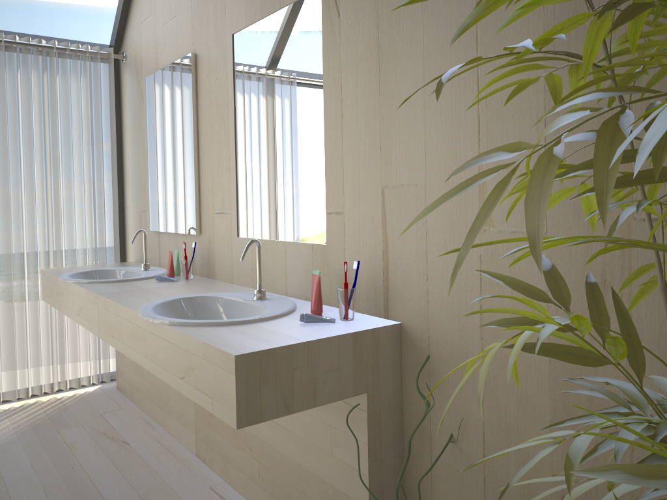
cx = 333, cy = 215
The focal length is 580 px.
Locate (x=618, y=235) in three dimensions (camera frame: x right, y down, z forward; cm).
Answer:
(57, 4, 115)

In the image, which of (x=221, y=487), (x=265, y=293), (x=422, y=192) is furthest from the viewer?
(x=221, y=487)

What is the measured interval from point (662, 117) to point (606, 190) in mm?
134

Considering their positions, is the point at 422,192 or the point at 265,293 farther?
the point at 265,293

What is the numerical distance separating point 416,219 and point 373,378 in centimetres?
120

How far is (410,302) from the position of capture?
163cm

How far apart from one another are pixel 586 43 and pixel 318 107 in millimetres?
1435

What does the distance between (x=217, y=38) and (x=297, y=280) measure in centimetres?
119

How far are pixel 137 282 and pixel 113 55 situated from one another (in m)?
1.65

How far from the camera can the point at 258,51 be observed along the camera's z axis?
228cm

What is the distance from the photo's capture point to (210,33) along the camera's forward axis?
2.62 m

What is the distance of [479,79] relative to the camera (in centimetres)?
141

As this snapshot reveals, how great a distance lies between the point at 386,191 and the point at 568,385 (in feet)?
2.36

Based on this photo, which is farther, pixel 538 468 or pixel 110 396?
pixel 110 396

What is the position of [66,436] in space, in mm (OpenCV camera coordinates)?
(-1308, 1085, 2828)

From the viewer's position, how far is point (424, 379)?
160cm

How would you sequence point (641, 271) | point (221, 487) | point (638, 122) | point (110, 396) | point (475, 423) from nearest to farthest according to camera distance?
point (641, 271), point (638, 122), point (475, 423), point (221, 487), point (110, 396)

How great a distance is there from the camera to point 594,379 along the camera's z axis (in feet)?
2.31

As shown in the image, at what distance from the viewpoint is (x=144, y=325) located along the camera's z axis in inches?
73.1

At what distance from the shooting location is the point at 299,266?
209 cm

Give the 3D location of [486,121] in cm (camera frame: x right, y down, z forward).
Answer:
(37, -23, 140)

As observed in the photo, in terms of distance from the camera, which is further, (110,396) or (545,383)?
(110,396)

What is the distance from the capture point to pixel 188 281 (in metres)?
2.63
